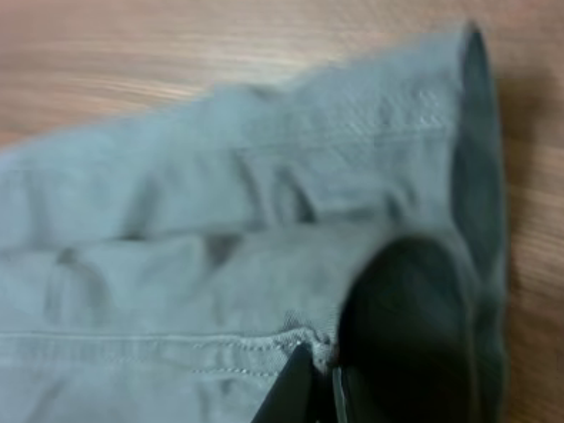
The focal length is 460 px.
- farther from camera (pixel (199, 100) vs pixel (22, 305)): pixel (22, 305)
- z offset pixel (160, 53) from pixel (536, 369) (mm): 126
- direct distance pixel (479, 192)–pixel (22, 305) (mm): 228
- pixel (479, 192) range from camera (mm): 124
- pixel (536, 369)–pixel (149, 212) distance (mm): 163
- spatial distance pixel (160, 53) to pixel (136, 25) (mm): 35
- z offset pixel (136, 25) from pixel (149, 212) (mm): 46
